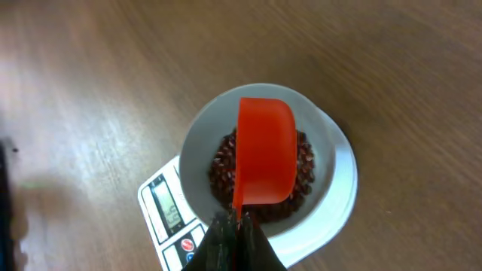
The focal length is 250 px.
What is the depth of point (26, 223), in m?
0.351
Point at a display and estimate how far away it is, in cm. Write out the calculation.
Position in the image: (168, 206)
Endpoints: (159, 184), (175, 224)
Size in pixels = √((175 - 159)² + (224 - 184)²) = 43 px
Real size ≈ 4.9 cm
Distance = focal length · real size / size in pixels = 250 · 4.9 / 43 = 28.5 cm
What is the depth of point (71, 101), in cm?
41.2
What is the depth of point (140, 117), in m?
0.348
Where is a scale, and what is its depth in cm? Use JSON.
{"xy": [178, 229], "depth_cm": 25.3}
